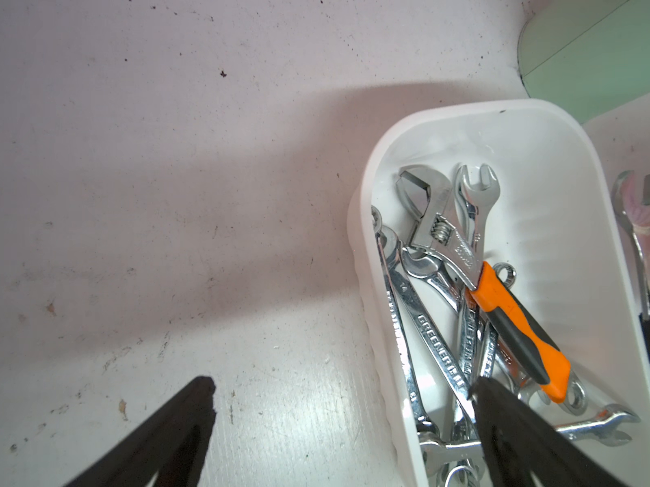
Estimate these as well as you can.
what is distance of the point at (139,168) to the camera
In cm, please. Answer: 16.8 cm
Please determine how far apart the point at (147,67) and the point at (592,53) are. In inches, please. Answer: 12.3 in
